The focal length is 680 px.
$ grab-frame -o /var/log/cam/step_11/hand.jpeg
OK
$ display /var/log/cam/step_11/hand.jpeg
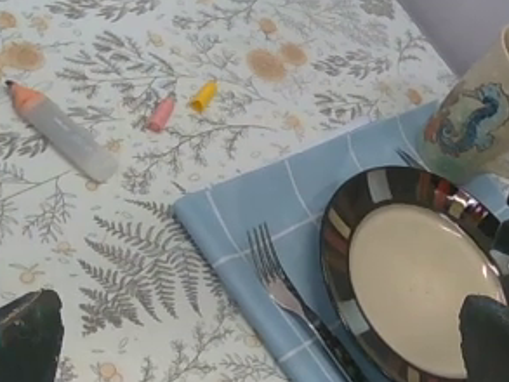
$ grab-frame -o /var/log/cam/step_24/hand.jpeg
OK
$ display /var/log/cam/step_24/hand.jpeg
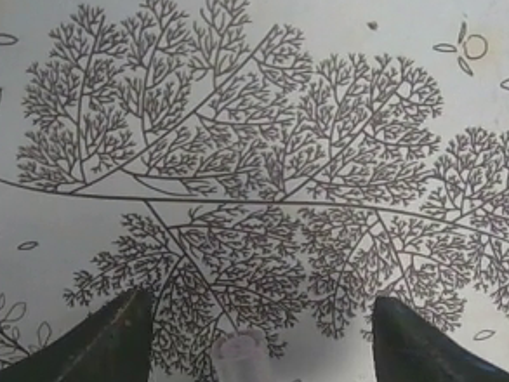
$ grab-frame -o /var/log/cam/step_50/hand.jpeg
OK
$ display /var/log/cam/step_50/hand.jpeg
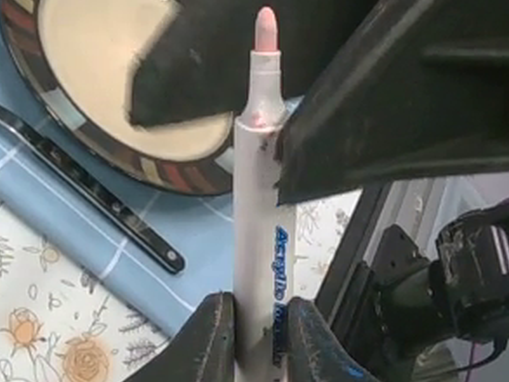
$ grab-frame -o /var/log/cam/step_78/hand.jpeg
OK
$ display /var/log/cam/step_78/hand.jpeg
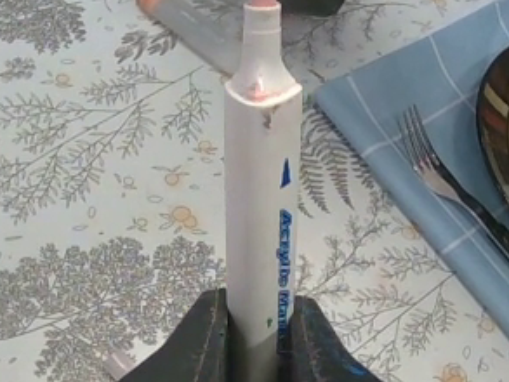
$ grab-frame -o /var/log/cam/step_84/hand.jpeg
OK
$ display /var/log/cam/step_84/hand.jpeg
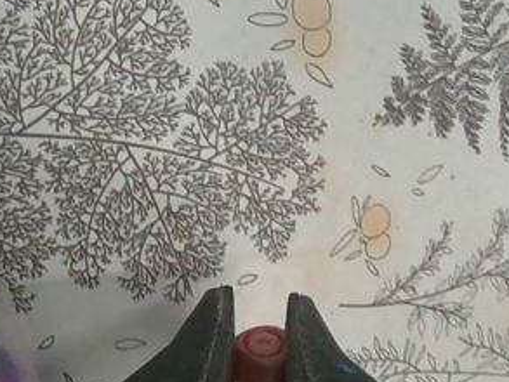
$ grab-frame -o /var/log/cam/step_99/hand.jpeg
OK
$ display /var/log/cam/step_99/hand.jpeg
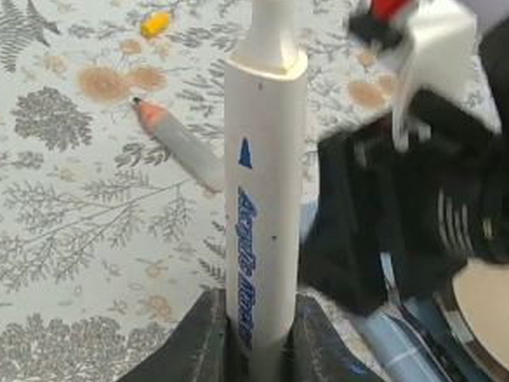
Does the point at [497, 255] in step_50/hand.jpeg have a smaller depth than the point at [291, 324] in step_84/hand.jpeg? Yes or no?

no

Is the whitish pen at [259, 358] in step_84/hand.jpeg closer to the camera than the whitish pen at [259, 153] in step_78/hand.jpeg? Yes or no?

no

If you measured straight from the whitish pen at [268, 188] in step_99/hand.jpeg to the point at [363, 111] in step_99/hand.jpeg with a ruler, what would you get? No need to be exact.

57 cm

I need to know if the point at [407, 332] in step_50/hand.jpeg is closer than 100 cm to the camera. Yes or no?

yes

